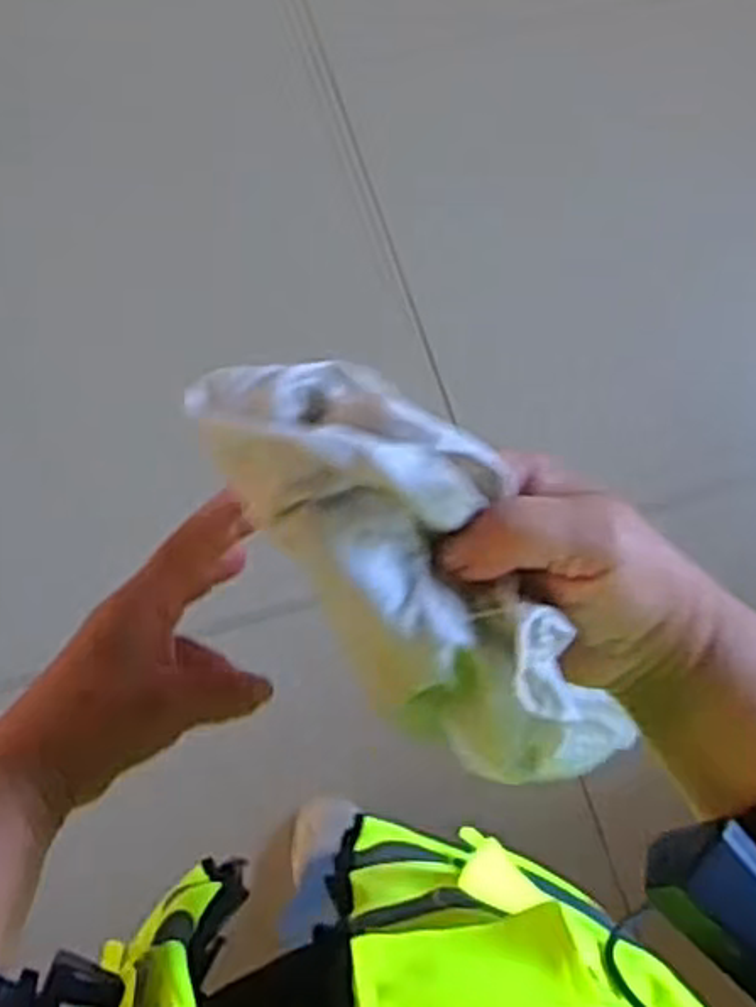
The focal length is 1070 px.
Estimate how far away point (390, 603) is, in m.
0.32
